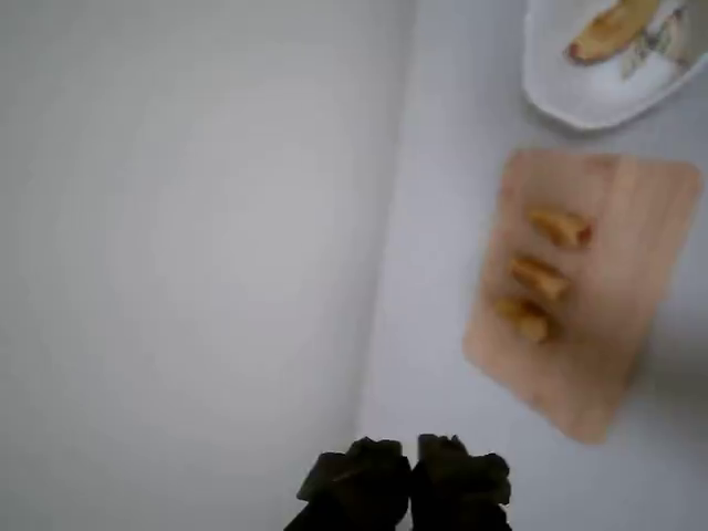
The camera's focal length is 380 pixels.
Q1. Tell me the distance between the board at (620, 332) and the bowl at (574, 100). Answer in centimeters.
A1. about 17.1cm

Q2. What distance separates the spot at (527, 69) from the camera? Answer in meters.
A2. about 0.307m

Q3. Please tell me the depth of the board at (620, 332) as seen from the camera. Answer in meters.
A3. about 0.270m

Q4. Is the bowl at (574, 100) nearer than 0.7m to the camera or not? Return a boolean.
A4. true

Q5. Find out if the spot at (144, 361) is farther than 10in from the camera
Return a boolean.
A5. true

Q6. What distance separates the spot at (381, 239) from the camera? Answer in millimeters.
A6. about 533mm

